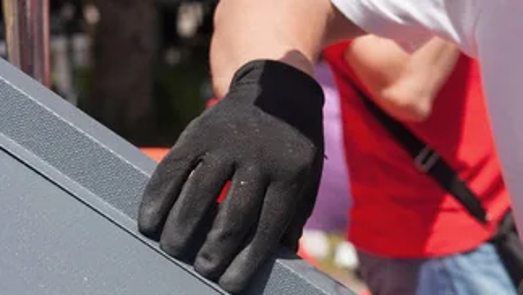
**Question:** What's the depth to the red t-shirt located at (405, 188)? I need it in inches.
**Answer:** 100.3 inches

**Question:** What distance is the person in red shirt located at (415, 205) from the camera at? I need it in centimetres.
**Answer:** 254.5 centimetres

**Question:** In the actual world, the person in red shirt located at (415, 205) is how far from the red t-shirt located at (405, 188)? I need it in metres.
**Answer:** 0.026 metres

